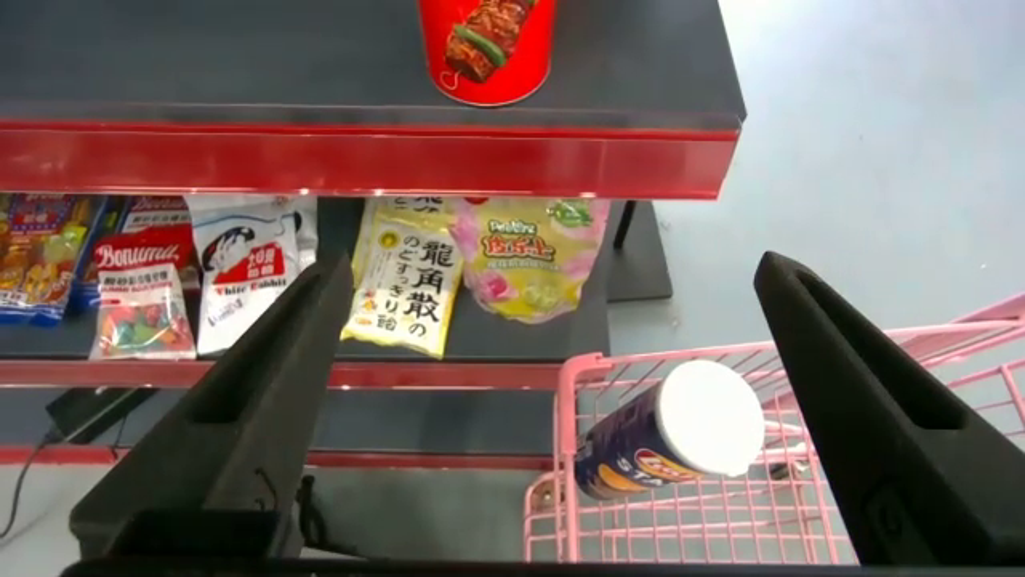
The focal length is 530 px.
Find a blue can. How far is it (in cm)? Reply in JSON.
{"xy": [684, 433], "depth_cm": 30.8}
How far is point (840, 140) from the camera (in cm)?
145.7
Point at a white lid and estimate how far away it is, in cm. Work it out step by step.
Location: (710, 415)
Opposite edges: (709, 361), (709, 472)
Size in pixels = 472 - 361 = 111 px
Actual size ≈ 6.4 cm
Distance = focal length · actual size / size in pixels = 530 · 6.4 / 111 = 30.6 cm
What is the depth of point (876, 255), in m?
1.299
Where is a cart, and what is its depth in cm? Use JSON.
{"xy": [759, 518], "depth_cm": 100.4}
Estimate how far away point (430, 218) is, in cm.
69.8
